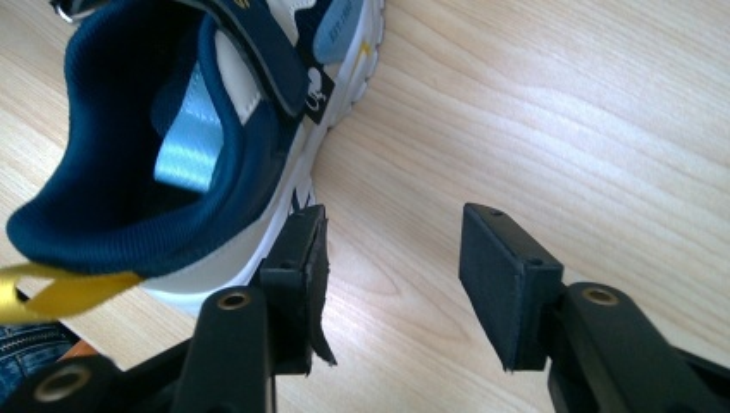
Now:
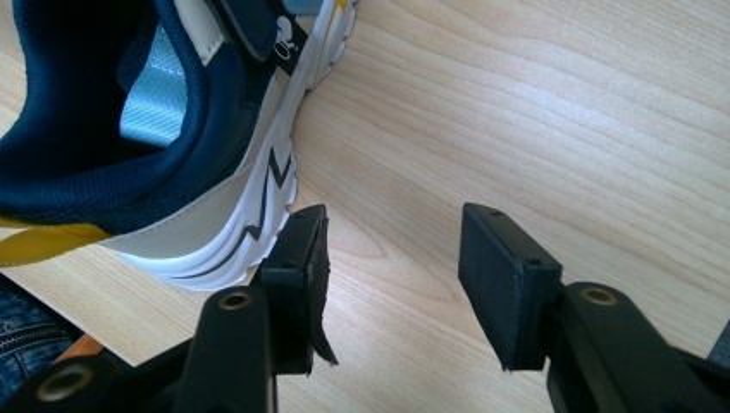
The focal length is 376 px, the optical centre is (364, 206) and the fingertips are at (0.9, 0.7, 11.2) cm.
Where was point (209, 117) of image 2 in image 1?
[242, 172]
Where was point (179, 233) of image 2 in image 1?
[209, 272]
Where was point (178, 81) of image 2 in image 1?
[210, 128]
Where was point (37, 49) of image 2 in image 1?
[82, 99]
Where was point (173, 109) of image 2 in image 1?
[205, 154]
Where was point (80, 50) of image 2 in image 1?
[119, 97]
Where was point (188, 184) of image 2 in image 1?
[219, 233]
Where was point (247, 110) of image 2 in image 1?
[276, 160]
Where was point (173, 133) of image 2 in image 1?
[205, 178]
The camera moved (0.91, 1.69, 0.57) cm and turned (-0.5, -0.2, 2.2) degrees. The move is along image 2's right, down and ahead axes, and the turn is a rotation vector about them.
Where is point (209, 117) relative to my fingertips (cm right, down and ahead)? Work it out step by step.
In image 1: (242, 172)
Lens distortion: small
Without the rotation = (242, 172) rotated by (0.5, 0.2, -2.2) degrees = (242, 173)
Disparity in y = 173 - 117 = 56 px
Pixels from centre = 173 - 206 = -33 px
Depth = (focal length * move down - pixels from centre * move ahead) / disparity = (376 * 1.69 - (-33) * 0.57) / 56 = (635.44 - (-18.81)) / 56 = 654.25 / 56 = 11.7 cm
Right of the camera = (x - centre x) * depth / focal length = (209 - 364) * 11.7 / 376 = -4.8 cm
Down from the camera = (y - centre y) * depth / focal length = (117 - 206) * 11.7 / 376 = -2.8 cm
Offset = (right, down, depth) - fingertips = (-4.8, -2.8, 11.7) - (0.9, 0.7, 11.2) = (-5.7, -3.5, 0.5) cm
Would closing now pinch that exact spot? no
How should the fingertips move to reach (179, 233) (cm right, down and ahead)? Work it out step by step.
In image 1: (209, 272)
Lens distortion: small
Without the rotation = (209, 272) rotated by (0.5, 0.2, -2.2) degrees = (213, 274)
Disparity in y = 274 - 233 = 41 px
Pixels from centre = 274 - 206 = 68 px
Depth = (focal length * move down - pixels from centre * move ahead) / disparity = (376 * 1.69 - 68 * 0.57) / 41 = (635.44 - 38.76) / 41 = 596.68 / 41 = 14.6 cm
Right of the camera = (x - centre x) * depth / focal length = (179 - 364) * 14.6 / 376 = -7.2 cm
Down from the camera = (y - centre y) * depth / focal length = (233 - 206) * 14.6 / 376 = 1.0 cm
Offset = (right, down, depth) - fingertips = (-7.2, 1.0, 14.6) - (0.9, 0.7, 11.2) = (-8.1, 0.3, 3.4) cm
Would closing now pinch that exact spot? no
